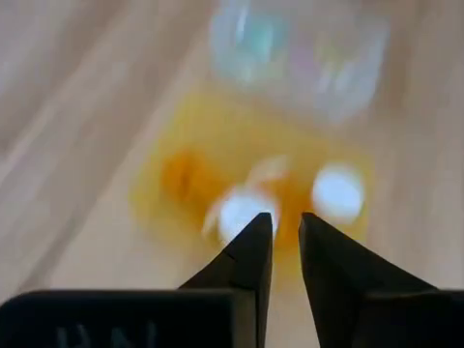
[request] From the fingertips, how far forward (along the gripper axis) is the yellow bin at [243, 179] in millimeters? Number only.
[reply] 193
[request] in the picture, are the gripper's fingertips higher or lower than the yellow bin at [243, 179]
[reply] lower
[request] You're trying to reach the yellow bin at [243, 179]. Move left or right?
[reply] left
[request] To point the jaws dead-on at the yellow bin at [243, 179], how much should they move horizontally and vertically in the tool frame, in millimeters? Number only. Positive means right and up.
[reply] [-22, -52]
